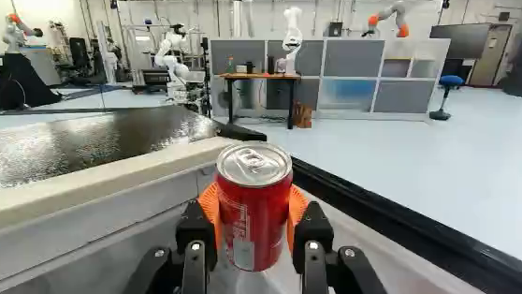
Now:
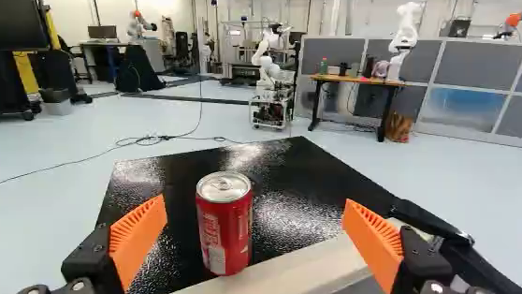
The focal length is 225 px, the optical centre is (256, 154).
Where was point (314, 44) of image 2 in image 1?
[220, 45]
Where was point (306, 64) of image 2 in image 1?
[216, 64]
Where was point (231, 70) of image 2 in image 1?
[143, 77]
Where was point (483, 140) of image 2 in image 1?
[365, 119]
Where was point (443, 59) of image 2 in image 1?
[327, 55]
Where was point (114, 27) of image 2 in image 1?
out of view
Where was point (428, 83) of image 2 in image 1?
[320, 76]
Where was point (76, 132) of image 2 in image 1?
out of view
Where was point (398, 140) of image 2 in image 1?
[304, 126]
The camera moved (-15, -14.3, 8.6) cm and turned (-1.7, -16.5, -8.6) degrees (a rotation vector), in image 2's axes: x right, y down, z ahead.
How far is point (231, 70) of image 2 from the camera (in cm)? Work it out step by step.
In image 1: (143, 77)
Lens distortion: small
Without the rotation = (143, 77) rotated by (1.7, 16.5, 8.6) degrees = (227, 66)
Disparity in x = 227 - 231 = -4 px, too small to triangulate
Estimated depth: about 626.0 cm
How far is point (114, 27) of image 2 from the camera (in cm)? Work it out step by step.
In image 1: out of view, so can't triangulate
Estimated depth: about 552.4 cm
